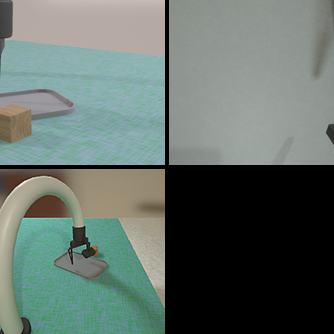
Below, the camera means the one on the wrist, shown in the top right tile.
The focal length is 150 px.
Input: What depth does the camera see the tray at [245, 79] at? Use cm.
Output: 9.7 centimetres
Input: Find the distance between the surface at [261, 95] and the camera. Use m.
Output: 0.103 metres
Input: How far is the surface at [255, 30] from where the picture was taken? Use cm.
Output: 8.5 centimetres
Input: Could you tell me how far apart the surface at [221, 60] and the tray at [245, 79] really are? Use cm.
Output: 2.0 centimetres
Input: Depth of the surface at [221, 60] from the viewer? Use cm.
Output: 9.0 centimetres
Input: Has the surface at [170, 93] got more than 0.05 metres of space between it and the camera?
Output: Yes
